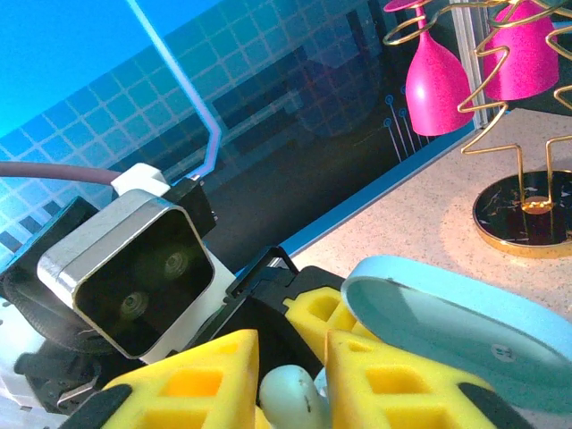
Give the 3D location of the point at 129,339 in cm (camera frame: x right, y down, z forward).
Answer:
(-5.0, 3.8, 11.0)

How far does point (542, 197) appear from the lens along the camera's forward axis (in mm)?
464

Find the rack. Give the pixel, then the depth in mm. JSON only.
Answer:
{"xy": [527, 214], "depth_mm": 456}

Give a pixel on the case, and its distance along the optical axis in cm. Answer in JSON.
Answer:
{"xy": [446, 322], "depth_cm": 9.0}

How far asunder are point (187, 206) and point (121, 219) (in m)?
0.026

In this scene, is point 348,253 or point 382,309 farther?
point 348,253

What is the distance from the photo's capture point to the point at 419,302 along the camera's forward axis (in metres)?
0.090

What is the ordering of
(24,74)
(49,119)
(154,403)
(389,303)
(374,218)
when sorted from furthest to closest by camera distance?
(374,218), (49,119), (24,74), (389,303), (154,403)

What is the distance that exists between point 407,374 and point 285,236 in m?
0.646

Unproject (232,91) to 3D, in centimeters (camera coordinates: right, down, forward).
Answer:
(-8.8, -20.4, 56.2)

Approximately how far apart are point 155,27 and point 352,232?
1.458ft

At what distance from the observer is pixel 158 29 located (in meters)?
0.493

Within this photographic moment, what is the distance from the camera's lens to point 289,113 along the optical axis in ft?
1.999

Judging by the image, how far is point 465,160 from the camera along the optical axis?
2.074 ft

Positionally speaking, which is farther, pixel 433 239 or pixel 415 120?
pixel 433 239

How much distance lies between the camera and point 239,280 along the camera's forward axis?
0.539 ft

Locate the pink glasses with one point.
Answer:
(438,84)

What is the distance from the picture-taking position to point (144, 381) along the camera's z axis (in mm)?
65

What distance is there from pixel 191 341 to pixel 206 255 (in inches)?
1.63

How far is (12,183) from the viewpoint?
51.6cm
